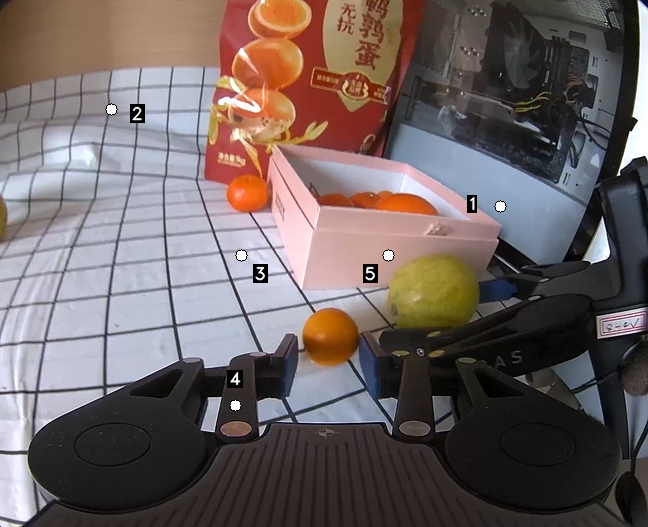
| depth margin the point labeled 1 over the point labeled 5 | 0.070 meters |
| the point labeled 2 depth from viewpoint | 0.306 meters |
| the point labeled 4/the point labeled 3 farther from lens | The point labeled 3 |
